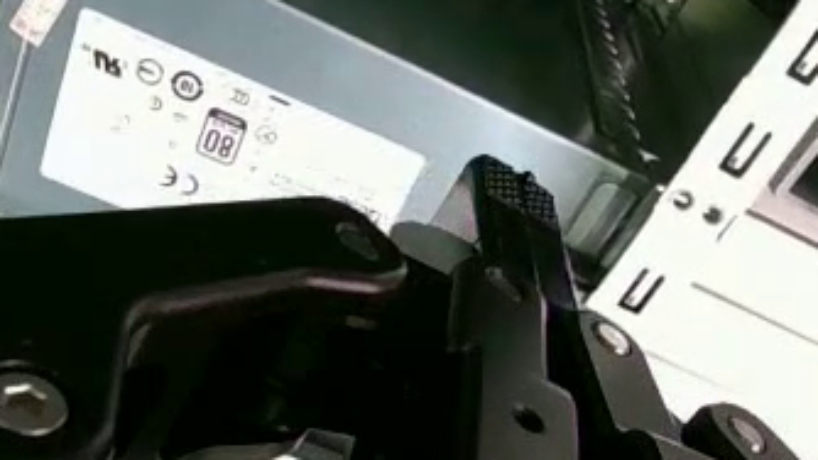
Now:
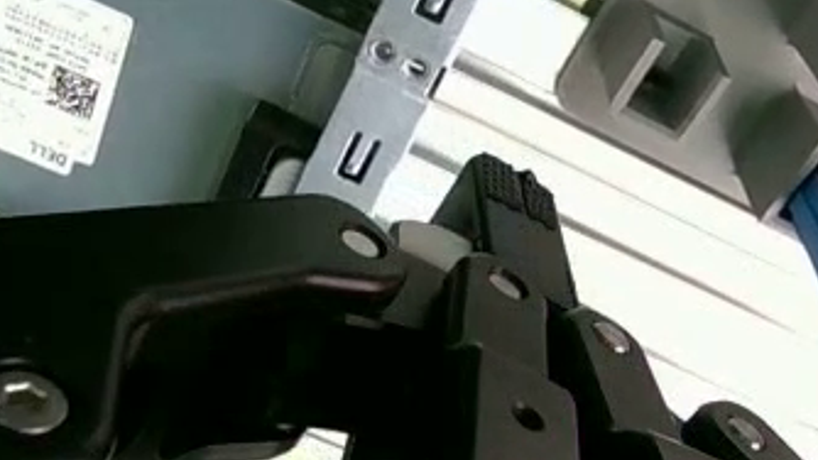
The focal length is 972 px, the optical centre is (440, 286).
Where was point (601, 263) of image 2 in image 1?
[732, 327]
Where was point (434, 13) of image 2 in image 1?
[736, 169]
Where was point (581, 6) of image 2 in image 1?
hidden
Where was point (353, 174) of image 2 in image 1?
[633, 306]
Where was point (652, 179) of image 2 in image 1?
[788, 250]
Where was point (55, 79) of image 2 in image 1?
hidden
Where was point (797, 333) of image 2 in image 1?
out of view
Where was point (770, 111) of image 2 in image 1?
out of view
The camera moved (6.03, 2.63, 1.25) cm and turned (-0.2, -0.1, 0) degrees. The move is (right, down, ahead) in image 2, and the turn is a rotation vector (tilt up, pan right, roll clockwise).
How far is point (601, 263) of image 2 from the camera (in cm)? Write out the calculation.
In image 1: (732, 327)
Lens distortion: small
Corrected for the turn = (732, 327) rotated by (0.2, 0.1, 0) degrees = (734, 324)
Disparity in x = 734 - 601 = 133 px
Pixels from centre = 734 - 440 = 294 px
Depth = (focal length * move right - pixels from centre * move ahead) / disparity = (972 * 6.03 - 294 * 1.25) / 133 = (5861.16 - 367.5) / 133 = 5493.66 / 133 = 41.3 cm
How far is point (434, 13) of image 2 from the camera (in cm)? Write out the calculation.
In image 1: (736, 169)
Lens distortion: small
Corrected for the turn = (736, 169) rotated by (0.2, 0.1, 0) degrees = (738, 165)
Disparity in x = 738 - 434 = 304 px
Pixels from centre = 738 - 440 = 298 px
Depth = (focal length * move right - pixels from centre * move ahead) / disparity = (972 * 6.03 - 298 * 1.25) / 304 = (5861.16 - 372.5) / 304 = 5488.66 / 304 = 18.1 cm
